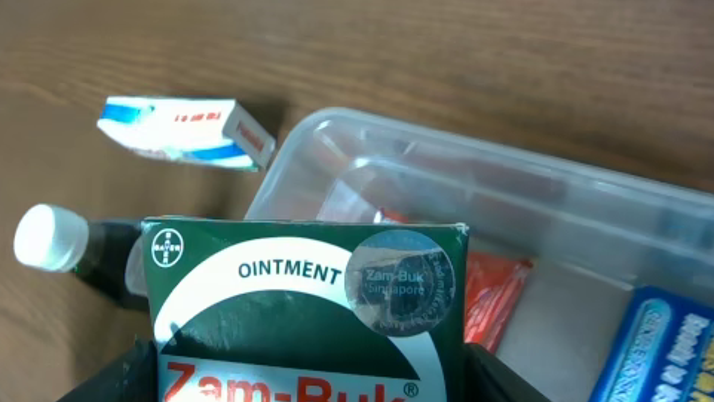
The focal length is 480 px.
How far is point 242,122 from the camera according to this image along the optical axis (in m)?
0.293

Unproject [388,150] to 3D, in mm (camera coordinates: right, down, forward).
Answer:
(11, -19, 183)

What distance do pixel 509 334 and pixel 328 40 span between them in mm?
223

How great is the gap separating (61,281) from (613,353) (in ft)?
1.255

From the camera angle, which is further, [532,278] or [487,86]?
[487,86]

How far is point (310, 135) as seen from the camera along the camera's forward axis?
7.34 inches

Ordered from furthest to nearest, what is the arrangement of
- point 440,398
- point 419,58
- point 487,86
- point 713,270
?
point 419,58
point 487,86
point 713,270
point 440,398

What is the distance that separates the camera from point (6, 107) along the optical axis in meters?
0.502

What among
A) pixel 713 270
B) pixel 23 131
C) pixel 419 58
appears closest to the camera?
pixel 713 270

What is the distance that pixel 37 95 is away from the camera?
482mm

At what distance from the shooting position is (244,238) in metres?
0.084

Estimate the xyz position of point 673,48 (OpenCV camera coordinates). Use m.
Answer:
(0.150, -0.073, 0.245)

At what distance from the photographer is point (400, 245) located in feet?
0.266

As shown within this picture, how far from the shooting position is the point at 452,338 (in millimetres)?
80

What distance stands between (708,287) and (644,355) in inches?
1.23

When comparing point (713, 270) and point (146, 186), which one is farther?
point (146, 186)

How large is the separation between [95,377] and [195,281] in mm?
22

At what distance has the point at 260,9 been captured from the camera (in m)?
0.377

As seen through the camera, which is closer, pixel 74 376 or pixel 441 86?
pixel 441 86

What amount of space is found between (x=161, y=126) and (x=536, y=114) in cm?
22.7

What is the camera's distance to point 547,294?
22.9 cm

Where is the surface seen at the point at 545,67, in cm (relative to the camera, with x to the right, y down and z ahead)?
(9.9, -7.1, 26.7)
